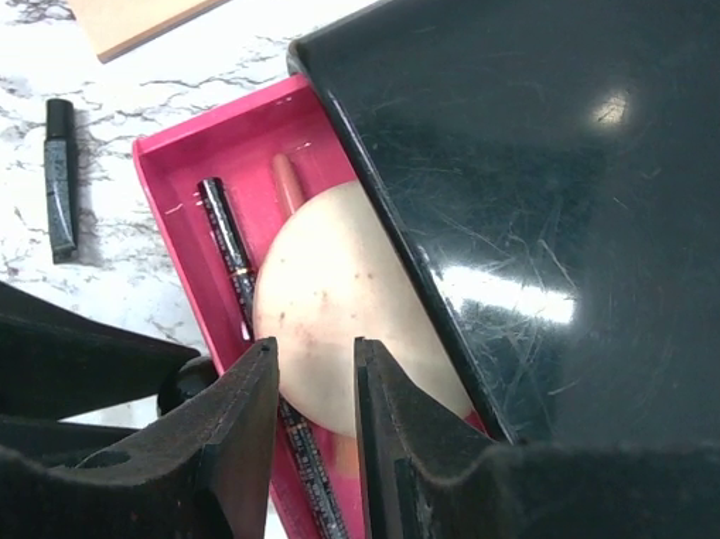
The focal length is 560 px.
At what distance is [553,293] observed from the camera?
0.503 feet

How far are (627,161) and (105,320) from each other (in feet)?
0.964

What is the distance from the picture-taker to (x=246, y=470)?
0.314ft

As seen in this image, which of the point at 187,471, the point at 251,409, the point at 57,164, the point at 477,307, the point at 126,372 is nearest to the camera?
the point at 187,471

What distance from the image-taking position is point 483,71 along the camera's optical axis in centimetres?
15.9

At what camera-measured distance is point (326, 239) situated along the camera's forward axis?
0.594 feet

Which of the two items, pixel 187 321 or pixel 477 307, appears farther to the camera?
pixel 187 321

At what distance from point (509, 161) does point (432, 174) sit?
0.022 meters

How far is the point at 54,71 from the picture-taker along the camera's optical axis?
1.127 feet

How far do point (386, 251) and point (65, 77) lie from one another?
277 millimetres

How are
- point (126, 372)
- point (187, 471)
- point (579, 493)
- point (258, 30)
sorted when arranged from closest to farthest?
1. point (579, 493)
2. point (187, 471)
3. point (126, 372)
4. point (258, 30)

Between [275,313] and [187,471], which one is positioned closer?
[187,471]

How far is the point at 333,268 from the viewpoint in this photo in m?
0.180

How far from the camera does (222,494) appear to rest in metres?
0.077

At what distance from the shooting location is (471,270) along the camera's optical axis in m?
0.153

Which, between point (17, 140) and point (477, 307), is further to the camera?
point (17, 140)

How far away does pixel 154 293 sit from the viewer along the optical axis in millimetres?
333

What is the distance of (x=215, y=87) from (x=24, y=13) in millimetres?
133

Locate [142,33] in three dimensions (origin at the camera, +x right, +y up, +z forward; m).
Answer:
(-0.134, 0.146, 0.338)

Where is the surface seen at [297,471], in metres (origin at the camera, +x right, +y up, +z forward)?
(-0.022, -0.070, 0.189)

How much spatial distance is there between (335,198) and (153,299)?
0.194 m

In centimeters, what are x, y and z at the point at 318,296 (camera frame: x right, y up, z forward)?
(-1.3, -0.9, 17.8)

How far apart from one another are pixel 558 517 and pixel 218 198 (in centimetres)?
18.0
